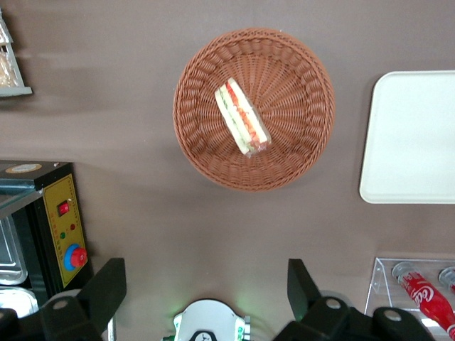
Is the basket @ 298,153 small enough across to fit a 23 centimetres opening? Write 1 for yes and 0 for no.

0

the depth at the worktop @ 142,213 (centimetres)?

64 centimetres

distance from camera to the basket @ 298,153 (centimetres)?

55 centimetres

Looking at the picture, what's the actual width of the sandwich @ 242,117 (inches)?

2 inches

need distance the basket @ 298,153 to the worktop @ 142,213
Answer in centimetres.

38 centimetres

